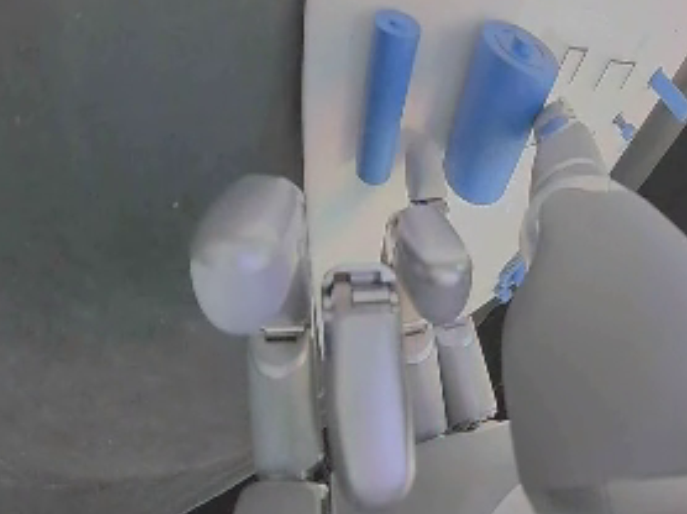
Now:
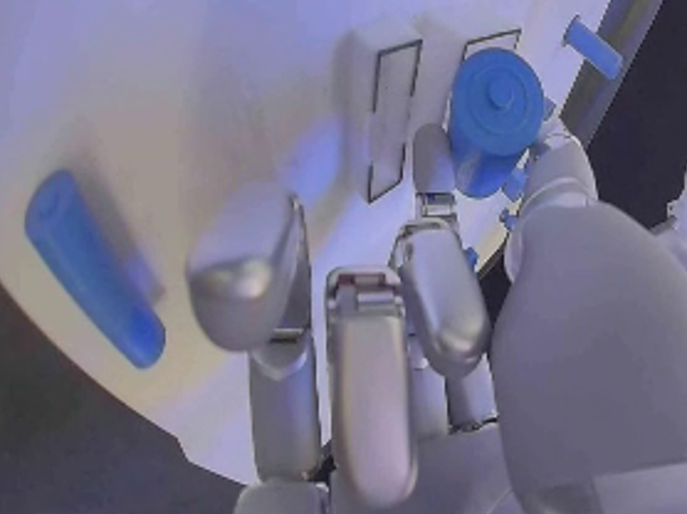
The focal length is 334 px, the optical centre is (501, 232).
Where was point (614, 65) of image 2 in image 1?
[683, 108]
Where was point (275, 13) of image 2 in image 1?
out of view
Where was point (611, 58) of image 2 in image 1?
[681, 101]
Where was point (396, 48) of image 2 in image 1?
[577, 44]
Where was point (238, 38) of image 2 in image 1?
out of view
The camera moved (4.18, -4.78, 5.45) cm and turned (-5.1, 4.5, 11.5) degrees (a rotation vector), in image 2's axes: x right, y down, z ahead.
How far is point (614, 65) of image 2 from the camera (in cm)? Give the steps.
Same point in image 1: (683, 108)
Lens distortion: too large to triangulate
Depth ≈ 20.1 cm
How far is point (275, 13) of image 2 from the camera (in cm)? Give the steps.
Same point in image 1: out of view, so can't triangulate
Depth ≈ 6.4 cm
